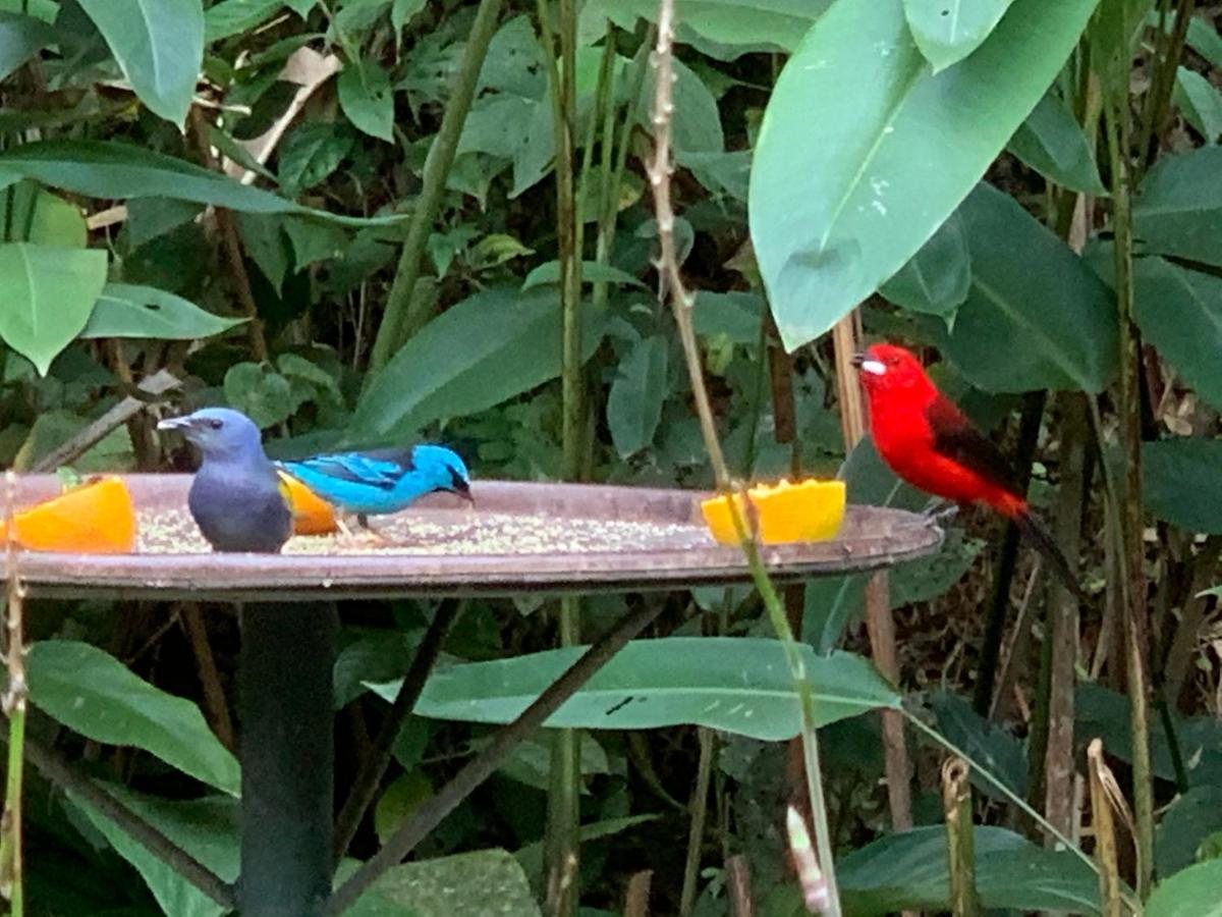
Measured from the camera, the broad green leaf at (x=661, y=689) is 181.1cm away.
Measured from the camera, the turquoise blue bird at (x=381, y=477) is 147.5cm away.
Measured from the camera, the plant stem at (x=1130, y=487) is 178.4cm away.
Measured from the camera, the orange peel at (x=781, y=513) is 135.3cm away.
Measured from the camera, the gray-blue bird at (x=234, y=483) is 136.5cm away.
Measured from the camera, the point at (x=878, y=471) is 206.2cm away.
